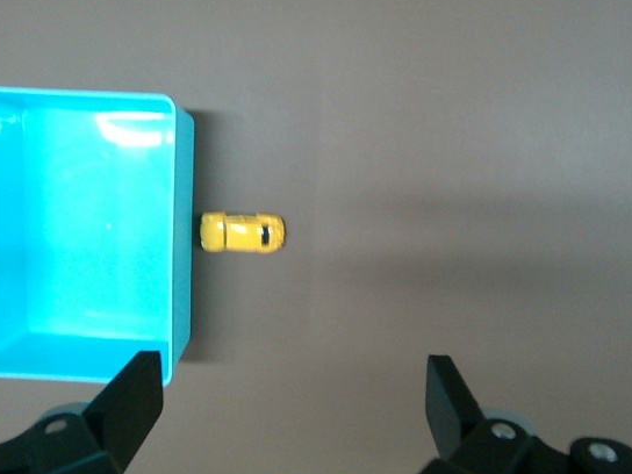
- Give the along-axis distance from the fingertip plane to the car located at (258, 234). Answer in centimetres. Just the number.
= 38.9
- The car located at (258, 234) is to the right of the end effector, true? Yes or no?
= no
